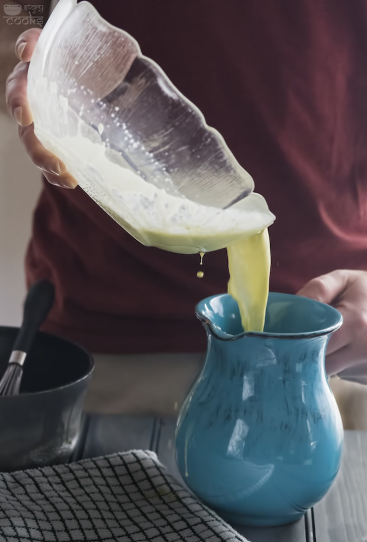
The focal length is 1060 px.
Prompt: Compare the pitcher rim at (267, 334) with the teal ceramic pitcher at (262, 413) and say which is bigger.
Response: The teal ceramic pitcher.

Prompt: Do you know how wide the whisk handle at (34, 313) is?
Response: 2.1 centimeters.

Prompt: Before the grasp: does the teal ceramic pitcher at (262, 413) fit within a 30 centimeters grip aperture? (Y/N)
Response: Y.

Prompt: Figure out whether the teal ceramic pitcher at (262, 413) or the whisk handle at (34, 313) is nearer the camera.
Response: The teal ceramic pitcher.

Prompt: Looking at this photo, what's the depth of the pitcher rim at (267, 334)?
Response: 72.2 centimeters.

